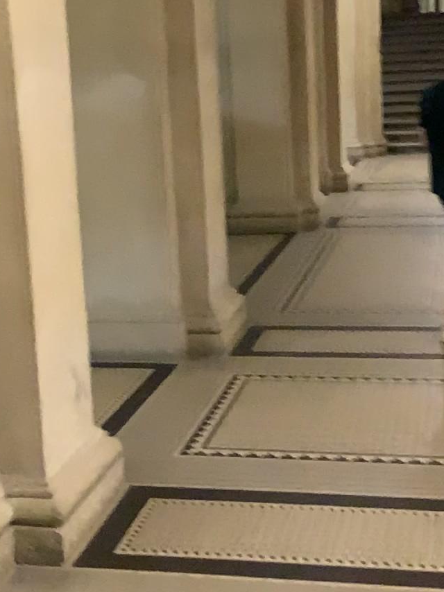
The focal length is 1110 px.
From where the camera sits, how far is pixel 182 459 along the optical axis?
4.94m

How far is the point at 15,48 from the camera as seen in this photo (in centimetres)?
373

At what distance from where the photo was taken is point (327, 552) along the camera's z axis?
402 cm

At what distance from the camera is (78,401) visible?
4327mm

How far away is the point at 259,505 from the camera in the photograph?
4.44 metres

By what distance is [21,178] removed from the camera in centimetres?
383

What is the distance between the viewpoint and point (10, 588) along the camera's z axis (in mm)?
3863

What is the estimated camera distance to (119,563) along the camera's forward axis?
4.02 m
